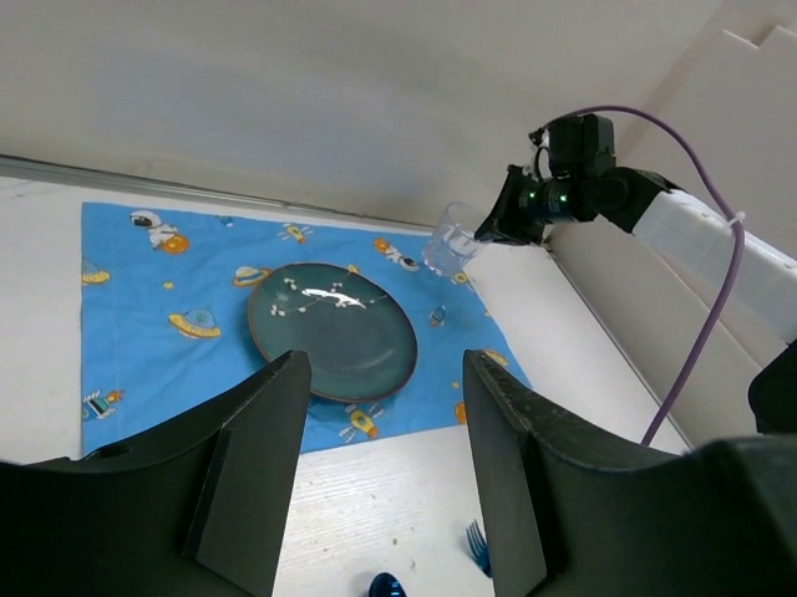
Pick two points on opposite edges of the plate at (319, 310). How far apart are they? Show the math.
Actual span ≈ 21.2 cm
Opposite edges: (263, 280), (405, 382)
Apparent span = √((405 - 263)² + (382 - 280)²) = 175 px
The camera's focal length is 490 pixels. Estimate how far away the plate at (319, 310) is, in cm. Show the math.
Distance = focal length · actual span / apparent span = 490 · 21.2 / 175 = 59.4 cm
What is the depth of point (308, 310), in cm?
60.8
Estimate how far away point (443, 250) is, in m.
0.743
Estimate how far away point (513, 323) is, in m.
0.799
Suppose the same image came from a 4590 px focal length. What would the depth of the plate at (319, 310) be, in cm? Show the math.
Distance = focal length · actual span / apparent span = 4590 · 21.2 / 175 = 556.0 cm
